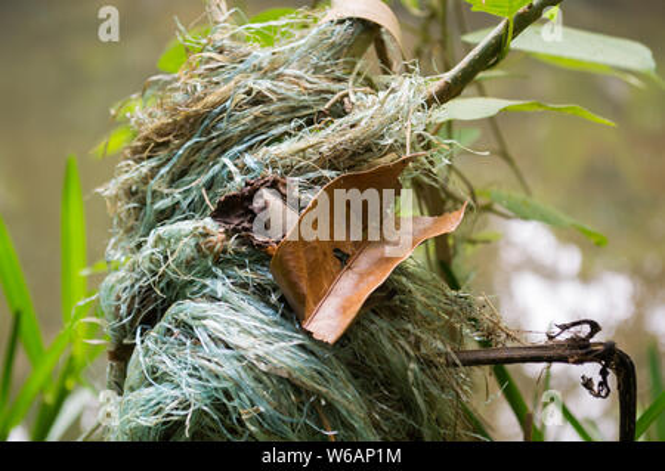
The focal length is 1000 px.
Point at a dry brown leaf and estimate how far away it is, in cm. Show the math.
Position in the image: (346, 259)
Opposite edges: (294, 309), (411, 157)
Size in the image = sqrt((411 - 294)**2 + (309 - 157)**2) = 192 px
Actual size ~ 11.6 cm
Distance = focal length * actual size / size in the image = 1000 * 11.6 / 192 = 60.4 cm
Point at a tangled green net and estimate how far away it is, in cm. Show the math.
Position in the image: (228, 287)
Opposite edges: (231, 18), (293, 437)
Size in the image = sqrt((293 - 231)**2 + (437 - 18)**2) = 424 px
Actual size ~ 27.0 cm
Distance = focal length * actual size / size in the image = 1000 * 27.0 / 424 = 63.7 cm
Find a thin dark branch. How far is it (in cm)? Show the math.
Position in the image: (569, 358)
Opposite edges: (452, 353), (636, 384)
Size in the image = sqrt((636 - 452)**2 + (384 - 353)**2) = 187 px
Actual size ~ 11.4 cm
Distance = focal length * actual size / size in the image = 1000 * 11.4 / 187 = 61.0 cm
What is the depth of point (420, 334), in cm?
61.9
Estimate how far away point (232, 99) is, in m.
0.685
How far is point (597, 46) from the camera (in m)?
0.836
